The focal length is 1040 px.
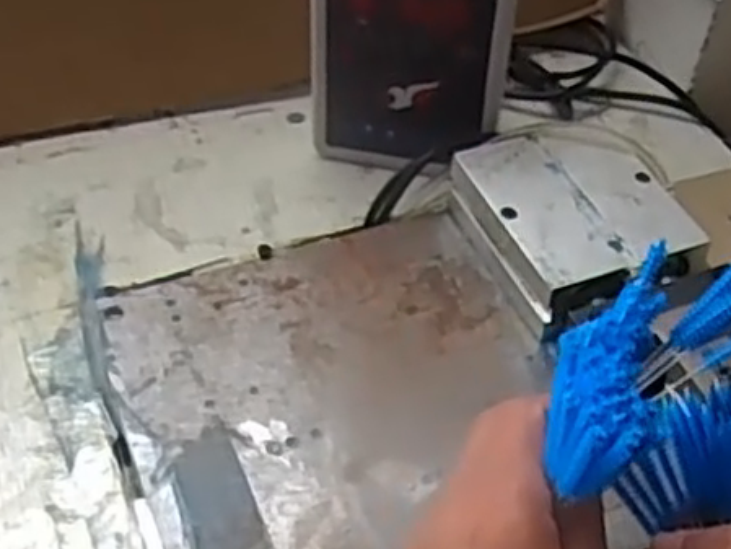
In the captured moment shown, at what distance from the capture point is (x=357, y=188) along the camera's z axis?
24.70 inches

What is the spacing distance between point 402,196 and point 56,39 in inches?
8.83

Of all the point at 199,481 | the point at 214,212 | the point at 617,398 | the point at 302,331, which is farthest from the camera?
the point at 214,212

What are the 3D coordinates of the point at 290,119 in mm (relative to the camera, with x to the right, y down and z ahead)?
(-47, -98, 667)

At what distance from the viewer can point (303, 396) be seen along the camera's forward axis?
1.628ft

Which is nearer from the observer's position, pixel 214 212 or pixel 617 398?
pixel 617 398

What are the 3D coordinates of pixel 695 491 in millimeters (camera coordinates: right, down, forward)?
(130, 86, 404)

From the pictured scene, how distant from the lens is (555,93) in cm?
68.3

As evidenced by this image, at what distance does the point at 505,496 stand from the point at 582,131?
293mm

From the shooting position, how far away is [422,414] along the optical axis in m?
0.491

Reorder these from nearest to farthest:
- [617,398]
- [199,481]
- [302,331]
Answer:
[617,398], [199,481], [302,331]

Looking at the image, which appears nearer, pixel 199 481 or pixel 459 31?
pixel 199 481

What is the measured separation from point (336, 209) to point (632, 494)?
27.1 cm

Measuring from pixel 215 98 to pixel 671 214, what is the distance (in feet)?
0.989

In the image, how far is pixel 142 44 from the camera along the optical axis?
2.123ft

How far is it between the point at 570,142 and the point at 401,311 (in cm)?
14.1

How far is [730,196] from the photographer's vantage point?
62.4 centimetres

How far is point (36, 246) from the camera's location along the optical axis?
0.577 meters

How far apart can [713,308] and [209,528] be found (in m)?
0.226

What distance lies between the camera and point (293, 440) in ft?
1.572

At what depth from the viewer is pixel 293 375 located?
1.657 ft

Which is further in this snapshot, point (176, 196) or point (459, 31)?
point (176, 196)

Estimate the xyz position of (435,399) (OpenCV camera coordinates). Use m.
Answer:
(0.034, 0.060, 0.498)
